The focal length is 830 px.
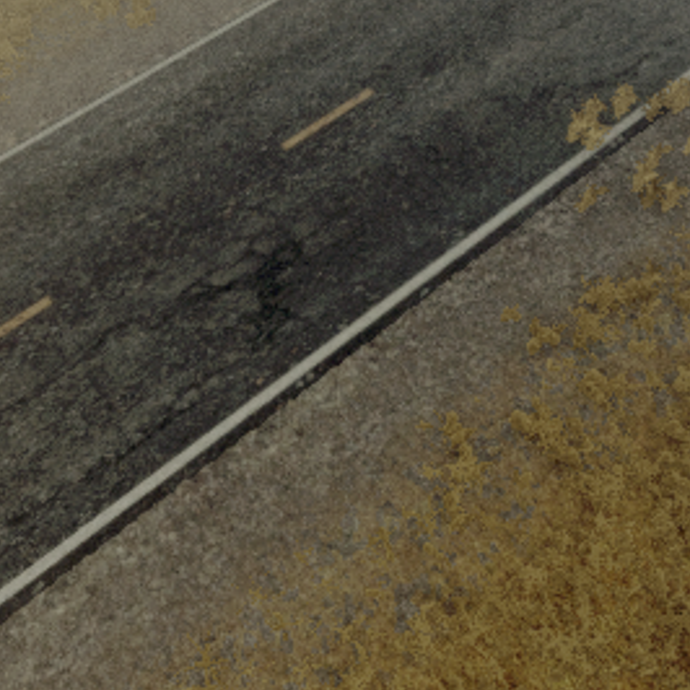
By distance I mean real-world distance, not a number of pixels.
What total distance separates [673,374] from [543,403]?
2278mm

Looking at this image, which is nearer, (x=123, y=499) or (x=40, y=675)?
(x=40, y=675)

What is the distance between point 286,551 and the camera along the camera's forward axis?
40.7ft

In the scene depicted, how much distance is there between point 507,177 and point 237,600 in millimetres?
8407

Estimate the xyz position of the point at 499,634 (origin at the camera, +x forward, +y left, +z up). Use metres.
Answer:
(12.29, -1.85, -3.59)

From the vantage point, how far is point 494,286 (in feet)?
47.5

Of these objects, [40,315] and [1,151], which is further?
[1,151]

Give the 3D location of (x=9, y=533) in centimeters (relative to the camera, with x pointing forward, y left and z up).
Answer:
(1209, 488, -268)

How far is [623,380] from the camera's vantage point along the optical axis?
13.4 meters

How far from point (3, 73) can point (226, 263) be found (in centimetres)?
733

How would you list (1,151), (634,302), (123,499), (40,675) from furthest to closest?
(1,151), (634,302), (123,499), (40,675)

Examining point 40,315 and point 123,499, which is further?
point 40,315

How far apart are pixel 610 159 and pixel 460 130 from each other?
2.66 m

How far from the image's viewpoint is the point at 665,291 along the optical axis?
47.7ft

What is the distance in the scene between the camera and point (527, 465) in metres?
13.1

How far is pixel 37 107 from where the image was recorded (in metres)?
16.1

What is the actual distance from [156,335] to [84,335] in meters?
1.22

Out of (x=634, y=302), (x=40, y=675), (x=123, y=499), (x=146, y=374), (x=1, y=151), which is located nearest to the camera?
(x=40, y=675)

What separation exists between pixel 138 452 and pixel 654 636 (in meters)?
7.19

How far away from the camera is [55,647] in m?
11.7

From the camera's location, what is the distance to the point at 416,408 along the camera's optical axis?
13447 mm

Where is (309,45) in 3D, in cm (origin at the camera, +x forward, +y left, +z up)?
(1674, 71, 628)

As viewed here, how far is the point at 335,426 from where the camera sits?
43.5 ft
